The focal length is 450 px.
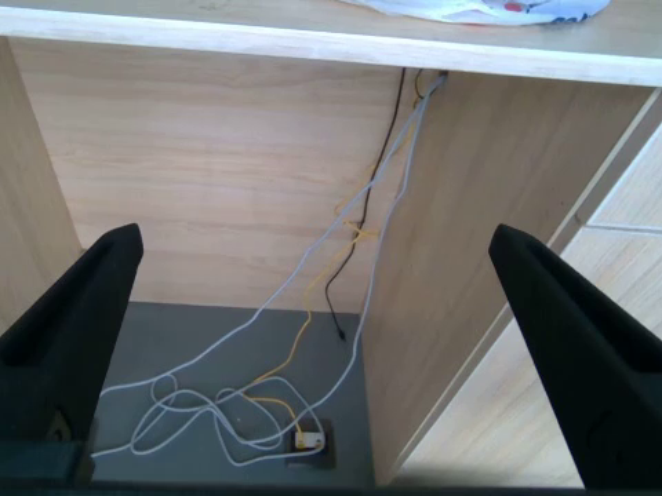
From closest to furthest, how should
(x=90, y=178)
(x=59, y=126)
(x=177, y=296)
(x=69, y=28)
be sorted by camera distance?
1. (x=69, y=28)
2. (x=59, y=126)
3. (x=90, y=178)
4. (x=177, y=296)

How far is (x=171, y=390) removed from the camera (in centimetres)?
109.3

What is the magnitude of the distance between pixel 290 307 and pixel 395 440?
1.557 ft

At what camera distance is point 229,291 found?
1.23m

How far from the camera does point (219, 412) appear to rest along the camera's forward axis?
1073mm

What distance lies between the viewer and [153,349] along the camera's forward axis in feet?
3.79

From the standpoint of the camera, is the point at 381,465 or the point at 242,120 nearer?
the point at 242,120

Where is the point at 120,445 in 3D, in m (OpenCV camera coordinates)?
(-0.471, 0.446, 1.004)

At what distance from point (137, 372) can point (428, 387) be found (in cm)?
72.0

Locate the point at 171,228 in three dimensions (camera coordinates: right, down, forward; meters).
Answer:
(-0.370, -0.044, 1.067)

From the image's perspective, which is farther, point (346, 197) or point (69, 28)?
point (346, 197)

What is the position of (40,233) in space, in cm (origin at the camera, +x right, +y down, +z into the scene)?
(-58.3, -2.9, 89.6)

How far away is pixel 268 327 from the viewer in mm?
1236

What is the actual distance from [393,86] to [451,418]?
57.0 centimetres

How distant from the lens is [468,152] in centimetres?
69.7

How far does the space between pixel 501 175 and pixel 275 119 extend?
453mm

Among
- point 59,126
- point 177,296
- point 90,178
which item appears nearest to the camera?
point 59,126

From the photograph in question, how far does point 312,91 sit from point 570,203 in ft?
1.72

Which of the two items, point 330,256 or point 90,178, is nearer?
point 90,178

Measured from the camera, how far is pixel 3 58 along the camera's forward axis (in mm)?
748

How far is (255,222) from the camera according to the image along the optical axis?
1.07 m

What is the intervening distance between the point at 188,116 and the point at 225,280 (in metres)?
0.47

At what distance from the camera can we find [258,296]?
1250 millimetres
